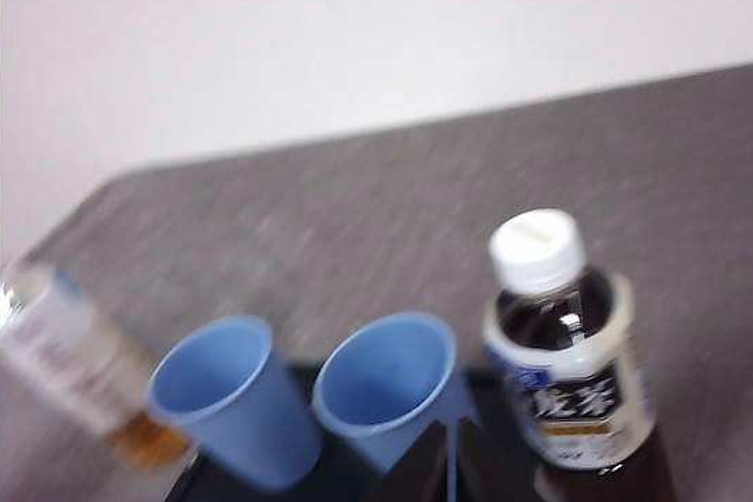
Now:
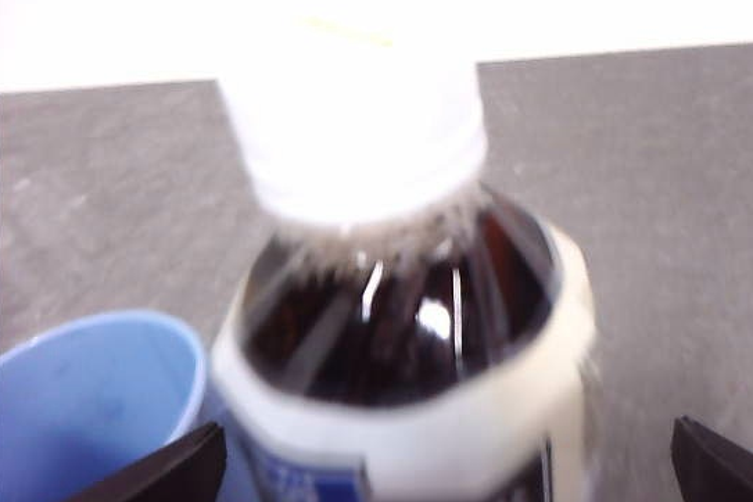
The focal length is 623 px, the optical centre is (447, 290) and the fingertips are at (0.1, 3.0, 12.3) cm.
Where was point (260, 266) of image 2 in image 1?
[500, 302]
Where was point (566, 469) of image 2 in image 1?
[626, 369]
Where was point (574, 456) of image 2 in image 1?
[629, 364]
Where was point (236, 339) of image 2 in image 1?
[497, 328]
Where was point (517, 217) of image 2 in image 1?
[598, 278]
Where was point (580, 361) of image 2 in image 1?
[627, 328]
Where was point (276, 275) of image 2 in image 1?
[509, 306]
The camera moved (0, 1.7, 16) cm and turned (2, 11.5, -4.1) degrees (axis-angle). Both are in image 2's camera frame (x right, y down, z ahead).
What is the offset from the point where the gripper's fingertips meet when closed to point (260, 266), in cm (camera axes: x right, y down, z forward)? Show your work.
Match in image 1: (500, 302)
Lens distortion: small
With the camera's turn undone = (500, 302) rotated by (-2, -11.5, 4.1) degrees = (373, 323)
Disparity in x = 373 - 260 = 113 px
Pixels from centre = 373 - 447 = -74 px
Depth = (focal length * move right - pixels from centre * move ahead) / disparity = (623 * 0 - (-74) * 16) / 113 = (0 - (-1184)) / 113 = 1184 / 113 = 10.5 cm
Right of the camera = (x - centre x) * depth / focal length = (260 - 447) * 10.5 / 623 = -3.2 cm
Down from the camera = (y - centre y) * depth / focal length = (266 - 290) * 10.5 / 623 = -0.4 cm
Offset = (right, down, depth) - fingertips = (-3.2, -0.4, 10.5) - (0.1, 3.0, 12.3) = (-3.3, -3.4, -1.8) cm
Would closing now pinch that exact spot? no
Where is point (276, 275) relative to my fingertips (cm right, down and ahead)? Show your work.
Match in image 1: (509, 306)
Lens distortion: small
With the camera's turn undone = (509, 306) rotated by (-2, -11.5, 4.1) degrees = (382, 328)
Disparity in x = 382 - 276 = 106 px
Pixels from centre = 382 - 447 = -65 px
Depth = (focal length * move right - pixels from centre * move ahead) / disparity = (623 * 0 - (-65) * 16) / 106 = (0 - (-1040)) / 106 = 1040 / 106 = 9.8 cm
Right of the camera = (x - centre x) * depth / focal length = (276 - 447) * 9.8 / 623 = -2.7 cm
Down from the camera = (y - centre y) * depth / focal length = (275 - 290) * 9.8 / 623 = -0.2 cm
Offset = (right, down, depth) - fingertips = (-2.7, -0.2, 9.8) - (0.1, 3.0, 12.3) = (-2.8, -3.2, -2.5) cm
Would closing now pinch that exact spot? no
